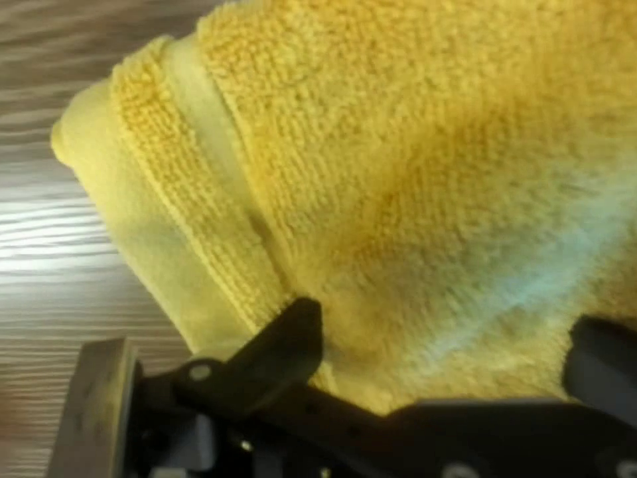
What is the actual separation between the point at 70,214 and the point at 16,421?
106 millimetres

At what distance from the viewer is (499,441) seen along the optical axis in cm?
8.0

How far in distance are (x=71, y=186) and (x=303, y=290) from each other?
0.284 feet

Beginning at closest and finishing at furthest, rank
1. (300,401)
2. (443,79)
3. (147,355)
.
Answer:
(300,401) < (443,79) < (147,355)

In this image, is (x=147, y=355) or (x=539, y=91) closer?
(x=539, y=91)

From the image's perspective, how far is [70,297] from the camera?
7.22 inches

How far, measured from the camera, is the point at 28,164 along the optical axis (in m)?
0.167

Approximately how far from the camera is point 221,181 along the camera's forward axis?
0.424ft

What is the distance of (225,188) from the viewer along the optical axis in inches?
5.11

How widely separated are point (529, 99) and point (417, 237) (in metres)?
0.041

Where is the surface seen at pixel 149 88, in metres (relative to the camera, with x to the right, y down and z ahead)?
(-0.042, -0.037, 0.124)

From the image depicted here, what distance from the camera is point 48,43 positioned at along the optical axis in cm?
15.1

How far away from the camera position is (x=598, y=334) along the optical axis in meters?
0.117

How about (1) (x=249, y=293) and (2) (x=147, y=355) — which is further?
(2) (x=147, y=355)

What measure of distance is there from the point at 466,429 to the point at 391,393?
0.059 metres

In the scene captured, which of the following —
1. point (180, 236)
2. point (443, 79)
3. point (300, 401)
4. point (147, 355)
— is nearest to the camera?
point (300, 401)

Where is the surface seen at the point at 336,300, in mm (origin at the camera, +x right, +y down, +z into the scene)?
(5, 17, 136)

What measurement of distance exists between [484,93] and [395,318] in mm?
62

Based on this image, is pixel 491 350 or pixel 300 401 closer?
pixel 300 401

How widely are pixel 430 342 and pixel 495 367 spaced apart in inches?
0.79

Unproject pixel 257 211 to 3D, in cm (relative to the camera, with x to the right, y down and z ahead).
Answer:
(-1.6, -0.7, 13.2)

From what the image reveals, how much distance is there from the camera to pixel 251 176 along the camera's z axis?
129 millimetres

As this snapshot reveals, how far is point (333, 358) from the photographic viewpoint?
0.142m
